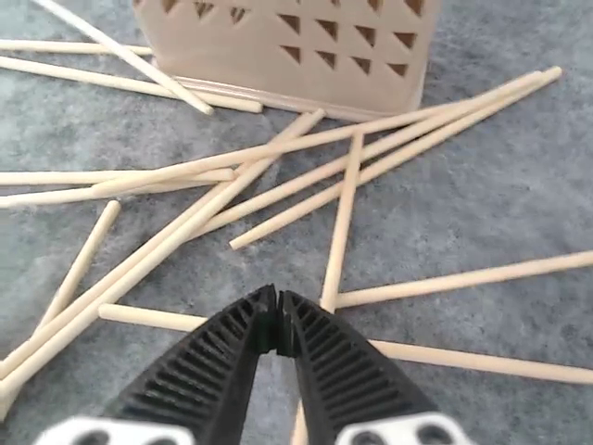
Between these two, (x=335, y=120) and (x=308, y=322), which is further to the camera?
(x=335, y=120)

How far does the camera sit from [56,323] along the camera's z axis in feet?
0.54

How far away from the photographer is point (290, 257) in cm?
18.1

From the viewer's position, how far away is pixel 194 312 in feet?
0.56

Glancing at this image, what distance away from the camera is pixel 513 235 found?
185 mm

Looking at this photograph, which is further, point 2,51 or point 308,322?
point 2,51

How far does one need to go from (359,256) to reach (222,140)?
0.09 m

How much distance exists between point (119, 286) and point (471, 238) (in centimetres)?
15.1

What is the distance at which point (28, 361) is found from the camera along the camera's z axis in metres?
0.16

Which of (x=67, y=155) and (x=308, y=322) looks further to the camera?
(x=67, y=155)

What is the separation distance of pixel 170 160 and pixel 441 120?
0.14m

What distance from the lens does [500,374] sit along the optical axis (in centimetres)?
15.9

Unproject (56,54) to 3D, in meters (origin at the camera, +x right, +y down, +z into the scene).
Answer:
(-0.140, -0.095, 0.235)

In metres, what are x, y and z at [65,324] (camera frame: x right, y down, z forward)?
(-0.095, 0.040, 0.166)

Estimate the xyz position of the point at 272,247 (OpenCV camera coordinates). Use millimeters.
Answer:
(-14, 10, 184)

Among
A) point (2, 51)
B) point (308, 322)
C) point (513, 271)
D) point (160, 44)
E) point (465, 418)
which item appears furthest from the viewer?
point (2, 51)

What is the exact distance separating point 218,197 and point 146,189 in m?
0.04

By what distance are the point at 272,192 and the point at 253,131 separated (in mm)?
40

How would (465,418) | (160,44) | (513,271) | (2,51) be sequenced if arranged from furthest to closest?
1. (2,51)
2. (160,44)
3. (513,271)
4. (465,418)

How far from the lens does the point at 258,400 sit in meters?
0.16

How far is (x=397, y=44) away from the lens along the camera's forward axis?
6.79 inches

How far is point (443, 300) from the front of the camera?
0.564 feet

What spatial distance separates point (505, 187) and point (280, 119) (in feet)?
0.38
